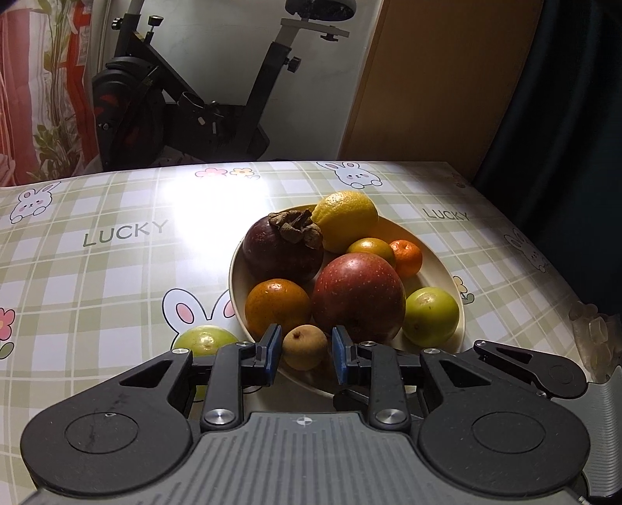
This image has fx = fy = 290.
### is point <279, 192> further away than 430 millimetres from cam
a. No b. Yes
a

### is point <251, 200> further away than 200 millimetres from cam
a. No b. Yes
b

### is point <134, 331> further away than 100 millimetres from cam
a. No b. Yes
b

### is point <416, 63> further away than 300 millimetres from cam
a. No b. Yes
b

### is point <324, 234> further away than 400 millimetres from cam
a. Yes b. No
b

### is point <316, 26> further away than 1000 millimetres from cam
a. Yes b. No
b

